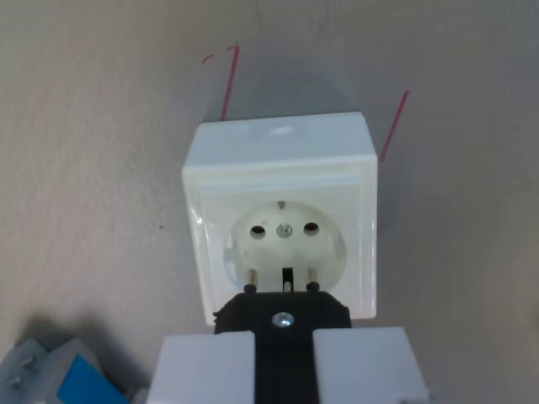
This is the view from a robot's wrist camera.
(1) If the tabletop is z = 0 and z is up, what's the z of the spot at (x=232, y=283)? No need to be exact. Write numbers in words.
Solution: two inches
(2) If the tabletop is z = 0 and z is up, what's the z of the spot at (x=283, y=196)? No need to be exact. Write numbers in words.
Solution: two inches
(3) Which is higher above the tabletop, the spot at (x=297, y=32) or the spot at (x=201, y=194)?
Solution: the spot at (x=201, y=194)
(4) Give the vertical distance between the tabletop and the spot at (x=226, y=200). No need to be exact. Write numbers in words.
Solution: two inches
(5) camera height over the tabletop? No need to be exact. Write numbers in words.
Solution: eight inches
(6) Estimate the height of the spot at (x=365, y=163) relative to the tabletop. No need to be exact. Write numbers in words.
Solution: two inches
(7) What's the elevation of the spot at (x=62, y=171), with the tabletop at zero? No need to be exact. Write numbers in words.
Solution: zero inches
